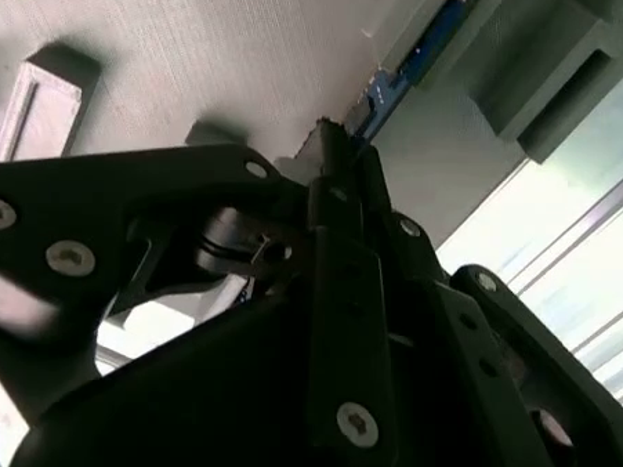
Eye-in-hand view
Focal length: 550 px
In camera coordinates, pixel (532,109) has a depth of 13cm.
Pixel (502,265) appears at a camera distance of 20cm.
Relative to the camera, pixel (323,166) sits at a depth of 13cm.
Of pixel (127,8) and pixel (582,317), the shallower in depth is pixel (127,8).
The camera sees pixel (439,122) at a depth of 16cm.
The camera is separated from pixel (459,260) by 20cm.
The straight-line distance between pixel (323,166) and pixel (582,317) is 14cm.
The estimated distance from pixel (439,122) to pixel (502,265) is 6cm.
